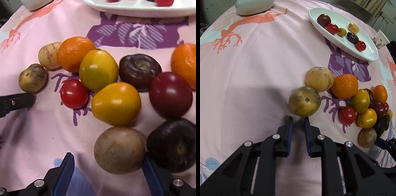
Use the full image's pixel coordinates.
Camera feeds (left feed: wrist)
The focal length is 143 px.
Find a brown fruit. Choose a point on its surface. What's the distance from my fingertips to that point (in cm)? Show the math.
Where the fingertips would meet: at (110, 158), depth ≈ 12.9 cm
Brown fruit: at (119, 150), depth ≈ 10.0 cm
Ahead = object depth - fingertip depth = 10.0 - 12.9 = -2.9 cm
Right of the fingertips ≈ 0.6 cm
Down from the fingertips ≈ -1.4 cm
Straight-line distance = √(ahead² + right² + down²) = √((-2.9)² + 0.6² + (-1.4)²) = 3.3 cm
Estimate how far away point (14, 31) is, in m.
0.266
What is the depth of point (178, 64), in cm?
11.3
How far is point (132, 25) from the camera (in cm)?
17.2
